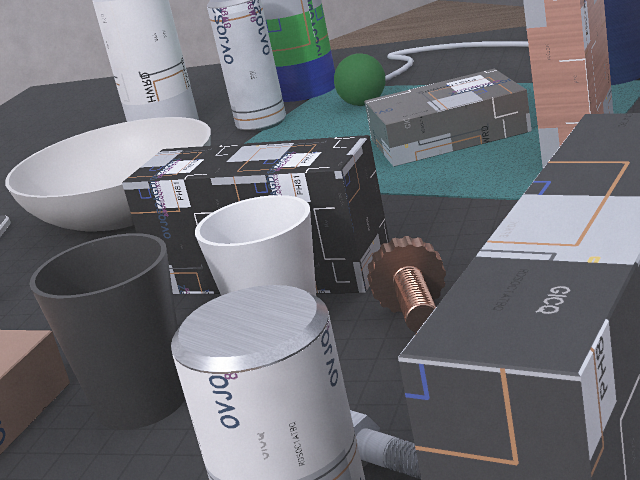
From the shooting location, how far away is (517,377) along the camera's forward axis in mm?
305

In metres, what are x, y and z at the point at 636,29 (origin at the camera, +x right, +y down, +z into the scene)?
(0.287, -0.191, 0.947)

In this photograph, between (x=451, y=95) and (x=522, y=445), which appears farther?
(x=451, y=95)

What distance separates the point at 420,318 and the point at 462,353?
0.283 metres

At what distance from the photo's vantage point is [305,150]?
2.309 ft

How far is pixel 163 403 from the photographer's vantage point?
1.961 ft

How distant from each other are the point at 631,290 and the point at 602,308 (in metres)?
0.023

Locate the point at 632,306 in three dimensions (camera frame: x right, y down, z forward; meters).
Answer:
(0.103, 0.022, 0.344)

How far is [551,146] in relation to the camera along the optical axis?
799 millimetres

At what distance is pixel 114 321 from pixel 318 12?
0.627 meters

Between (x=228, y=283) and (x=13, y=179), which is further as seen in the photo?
(x=13, y=179)

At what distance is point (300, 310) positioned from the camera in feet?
1.394

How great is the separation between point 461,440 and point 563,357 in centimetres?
4.5

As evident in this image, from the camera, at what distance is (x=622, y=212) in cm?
38.3

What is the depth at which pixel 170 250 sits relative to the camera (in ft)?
2.404

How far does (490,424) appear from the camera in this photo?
31.8 centimetres

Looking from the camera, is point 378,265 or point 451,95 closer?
point 378,265
